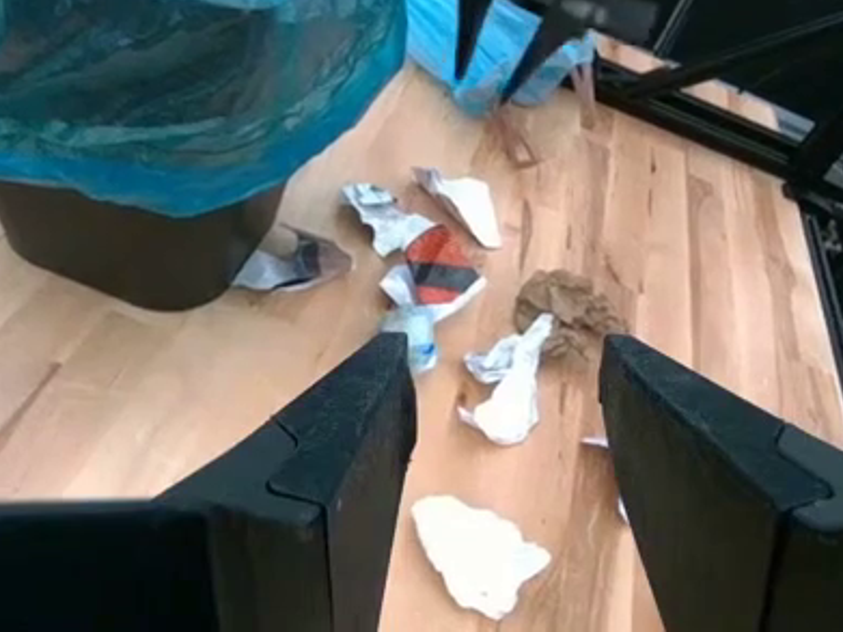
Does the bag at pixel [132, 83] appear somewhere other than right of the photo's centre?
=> yes
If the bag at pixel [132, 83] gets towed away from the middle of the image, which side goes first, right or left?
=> left
